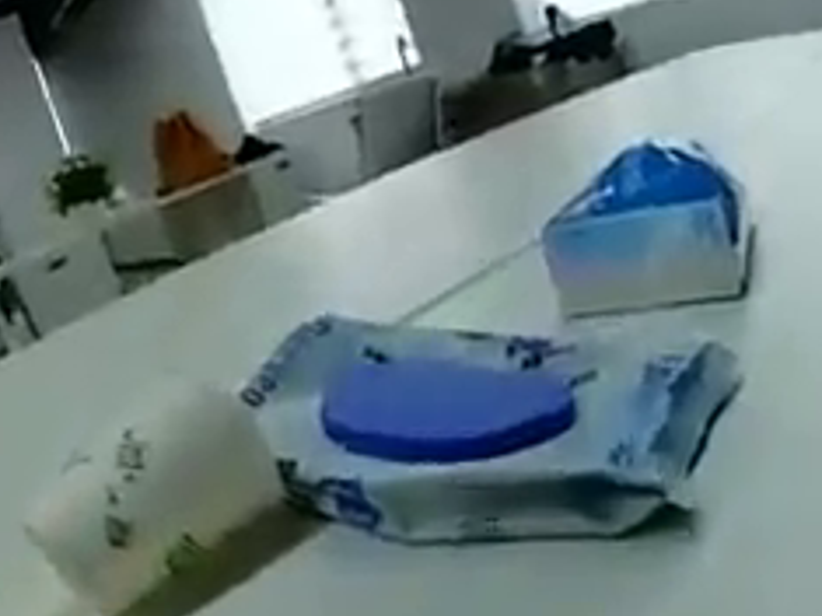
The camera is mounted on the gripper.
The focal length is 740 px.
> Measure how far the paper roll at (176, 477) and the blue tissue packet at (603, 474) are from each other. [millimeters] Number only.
144
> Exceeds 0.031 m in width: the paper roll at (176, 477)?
Yes.
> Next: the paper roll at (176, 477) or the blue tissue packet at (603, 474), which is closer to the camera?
blue tissue packet
